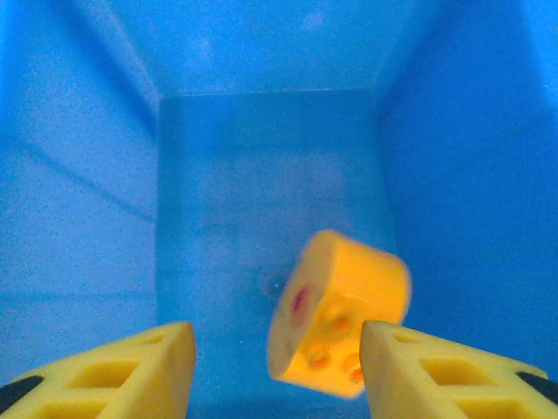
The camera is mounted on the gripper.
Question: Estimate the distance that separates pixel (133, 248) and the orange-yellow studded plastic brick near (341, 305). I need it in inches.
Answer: Around 3.7 inches

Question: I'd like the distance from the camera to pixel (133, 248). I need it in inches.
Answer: Around 5.9 inches

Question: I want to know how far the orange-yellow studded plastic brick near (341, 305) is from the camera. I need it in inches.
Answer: Around 4.2 inches

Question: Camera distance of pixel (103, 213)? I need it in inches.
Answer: Around 5.0 inches

